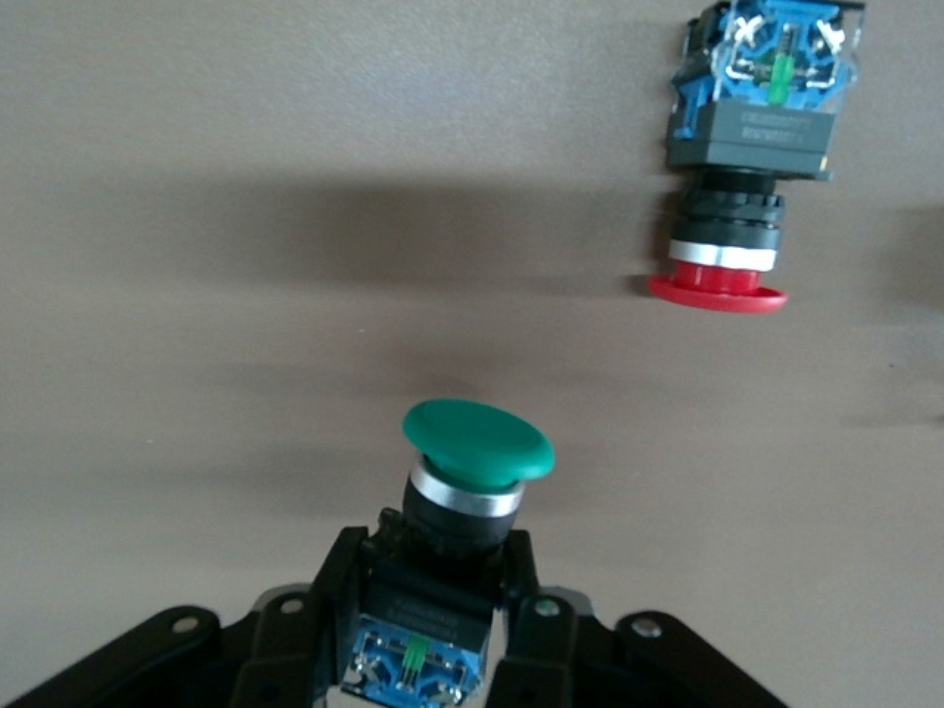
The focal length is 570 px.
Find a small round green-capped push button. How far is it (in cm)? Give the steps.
Position in the image: (477, 443)
Edge pixels: (403, 422), (549, 470)
Size in pixels = sqrt((549 - 403)**2 + (470 - 422)**2) = 154 px
Physical size ~ 4.0 cm
Distance = focal length * physical size / size in pixels = 570 * 4.0 / 154 = 14.8 cm
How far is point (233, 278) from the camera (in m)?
0.179
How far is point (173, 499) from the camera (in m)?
0.206
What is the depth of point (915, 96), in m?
0.171
